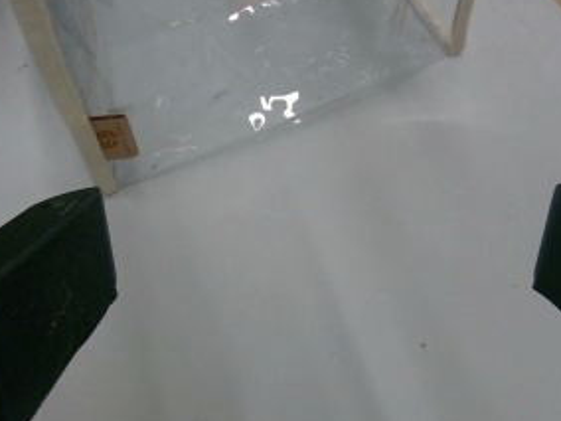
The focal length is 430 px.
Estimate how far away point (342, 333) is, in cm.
21.9
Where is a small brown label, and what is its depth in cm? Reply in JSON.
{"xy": [113, 137], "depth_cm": 21.8}
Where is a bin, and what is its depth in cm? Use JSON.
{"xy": [241, 62], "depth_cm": 29.0}
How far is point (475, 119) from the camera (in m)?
0.268
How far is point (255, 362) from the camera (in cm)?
21.4
